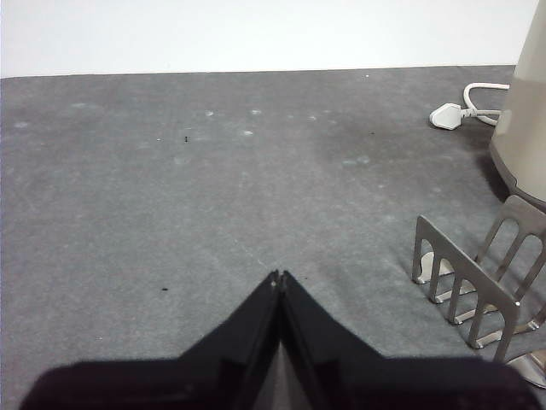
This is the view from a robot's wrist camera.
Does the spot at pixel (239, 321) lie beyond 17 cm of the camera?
No

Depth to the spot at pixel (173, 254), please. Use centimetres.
Around 29.9 cm

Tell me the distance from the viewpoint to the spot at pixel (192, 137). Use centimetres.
Around 47.0 cm

